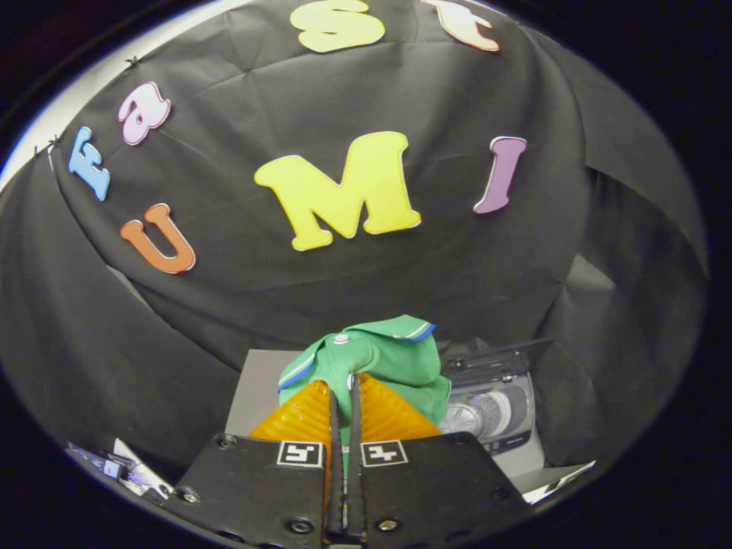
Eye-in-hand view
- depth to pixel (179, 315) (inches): 33.5
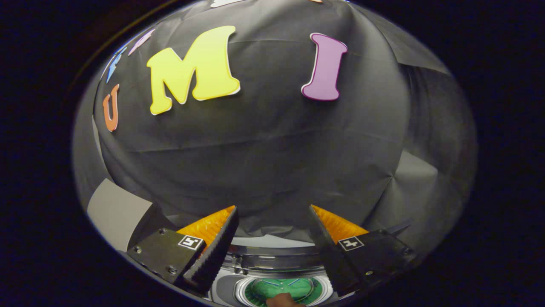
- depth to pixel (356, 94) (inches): 14.3
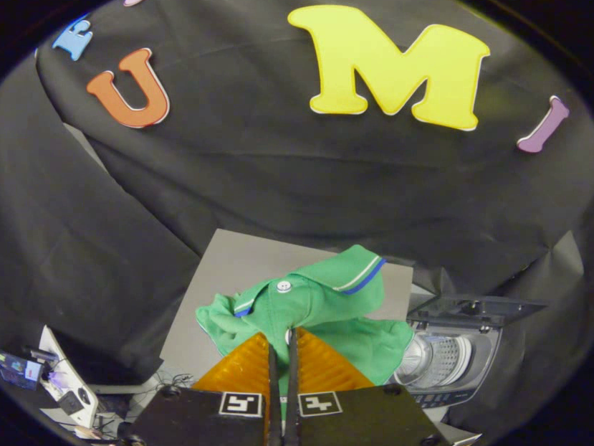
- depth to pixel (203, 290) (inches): 13.7
